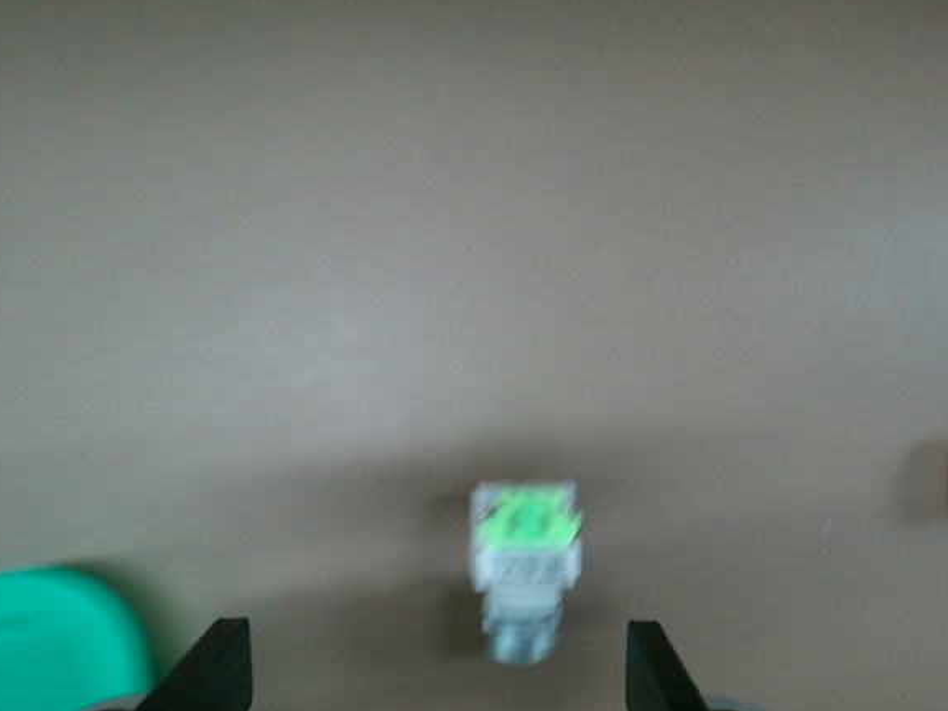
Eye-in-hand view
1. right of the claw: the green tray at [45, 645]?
no
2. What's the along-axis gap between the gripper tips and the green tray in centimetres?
approx. 7.1 centimetres
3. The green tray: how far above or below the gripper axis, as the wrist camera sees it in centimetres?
down 4.0 centimetres
